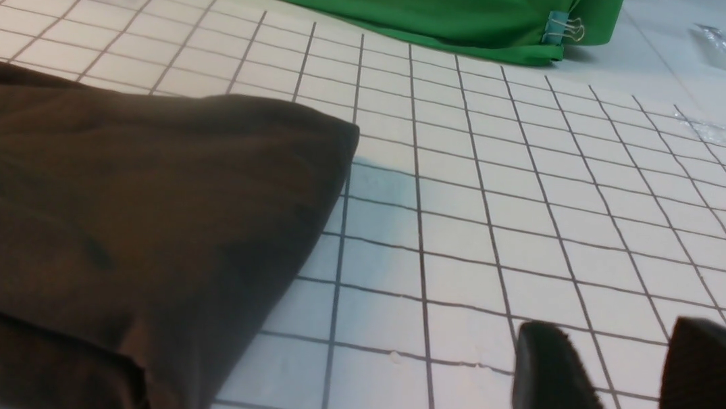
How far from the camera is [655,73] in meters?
0.69

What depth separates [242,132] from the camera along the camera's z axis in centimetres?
35.0

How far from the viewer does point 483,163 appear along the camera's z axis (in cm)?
45.4

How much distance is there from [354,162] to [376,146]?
32 millimetres

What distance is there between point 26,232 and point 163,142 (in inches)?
4.05

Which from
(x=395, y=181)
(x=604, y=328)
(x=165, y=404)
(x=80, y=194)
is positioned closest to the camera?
(x=165, y=404)

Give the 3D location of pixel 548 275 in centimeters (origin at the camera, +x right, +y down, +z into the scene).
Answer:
(11.1, 4.2, 36.1)

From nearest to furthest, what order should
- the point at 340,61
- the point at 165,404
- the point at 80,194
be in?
the point at 165,404 → the point at 80,194 → the point at 340,61

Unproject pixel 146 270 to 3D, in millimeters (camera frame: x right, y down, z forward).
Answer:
(-84, 26, 244)

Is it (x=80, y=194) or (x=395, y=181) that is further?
(x=395, y=181)

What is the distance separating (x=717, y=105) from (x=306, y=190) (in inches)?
21.11

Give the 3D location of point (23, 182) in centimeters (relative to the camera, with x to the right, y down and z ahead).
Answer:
(-15.0, -1.0, 28.1)

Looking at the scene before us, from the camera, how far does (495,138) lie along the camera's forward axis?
49.1cm

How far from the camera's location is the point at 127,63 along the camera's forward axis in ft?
1.53

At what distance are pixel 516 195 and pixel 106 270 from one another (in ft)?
0.92

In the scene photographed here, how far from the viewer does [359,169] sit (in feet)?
1.36

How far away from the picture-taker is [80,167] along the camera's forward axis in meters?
0.31

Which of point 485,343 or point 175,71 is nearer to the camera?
point 485,343

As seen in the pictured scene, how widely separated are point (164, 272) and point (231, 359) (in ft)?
0.15

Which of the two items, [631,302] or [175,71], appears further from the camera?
[175,71]

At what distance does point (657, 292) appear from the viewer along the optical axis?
0.37 meters

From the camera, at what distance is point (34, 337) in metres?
0.22

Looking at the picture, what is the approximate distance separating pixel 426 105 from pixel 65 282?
0.34 meters
